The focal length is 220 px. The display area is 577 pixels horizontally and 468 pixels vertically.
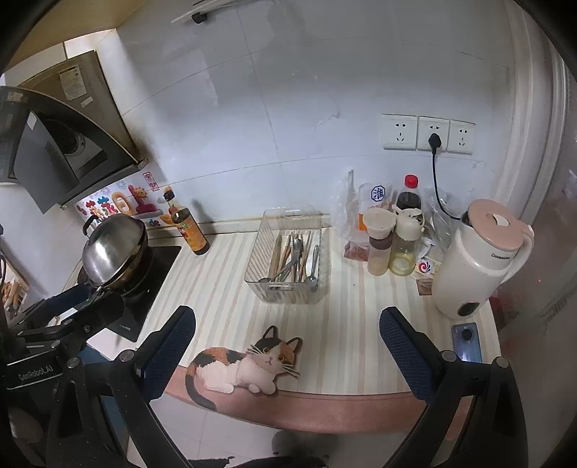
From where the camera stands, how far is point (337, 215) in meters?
0.53

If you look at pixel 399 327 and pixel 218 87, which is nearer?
pixel 399 327

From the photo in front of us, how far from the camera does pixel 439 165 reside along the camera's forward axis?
0.46 metres

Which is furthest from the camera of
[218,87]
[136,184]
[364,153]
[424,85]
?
[136,184]

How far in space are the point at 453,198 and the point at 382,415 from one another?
0.56 meters

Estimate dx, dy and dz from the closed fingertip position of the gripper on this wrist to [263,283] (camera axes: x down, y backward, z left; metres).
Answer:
(0.047, -0.334, 0.054)

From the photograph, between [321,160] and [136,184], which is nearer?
[321,160]

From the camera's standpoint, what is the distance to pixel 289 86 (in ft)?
1.30

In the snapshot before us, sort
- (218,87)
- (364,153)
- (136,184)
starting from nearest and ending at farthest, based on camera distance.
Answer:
(218,87)
(364,153)
(136,184)

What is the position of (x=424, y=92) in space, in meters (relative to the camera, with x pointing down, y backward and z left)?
(-0.334, -0.338, -0.298)

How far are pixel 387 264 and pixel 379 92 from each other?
40.2cm

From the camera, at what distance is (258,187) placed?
620 mm

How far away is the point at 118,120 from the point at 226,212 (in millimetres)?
481

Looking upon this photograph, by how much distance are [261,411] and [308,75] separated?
70.1cm

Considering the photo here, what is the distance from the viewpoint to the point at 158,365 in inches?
2.65

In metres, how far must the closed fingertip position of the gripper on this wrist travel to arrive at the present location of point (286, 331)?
0.39

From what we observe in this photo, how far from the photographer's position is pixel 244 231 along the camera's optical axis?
747 mm

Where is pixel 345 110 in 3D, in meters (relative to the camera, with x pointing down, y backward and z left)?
(-0.295, -0.420, -0.125)

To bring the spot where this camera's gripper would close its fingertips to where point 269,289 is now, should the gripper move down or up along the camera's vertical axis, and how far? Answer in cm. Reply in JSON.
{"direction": "down", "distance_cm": 6.4}

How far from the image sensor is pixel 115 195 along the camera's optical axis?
71.4cm

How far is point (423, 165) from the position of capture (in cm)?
47.1

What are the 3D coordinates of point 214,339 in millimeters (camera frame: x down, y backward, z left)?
(236, -496, 183)

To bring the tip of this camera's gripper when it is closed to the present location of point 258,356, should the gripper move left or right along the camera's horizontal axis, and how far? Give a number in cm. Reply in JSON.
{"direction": "left", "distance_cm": 7.0}

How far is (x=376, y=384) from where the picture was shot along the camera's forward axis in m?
0.35

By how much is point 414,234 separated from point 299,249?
324 millimetres

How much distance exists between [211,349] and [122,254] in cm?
40.1

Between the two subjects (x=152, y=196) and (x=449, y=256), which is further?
(x=152, y=196)
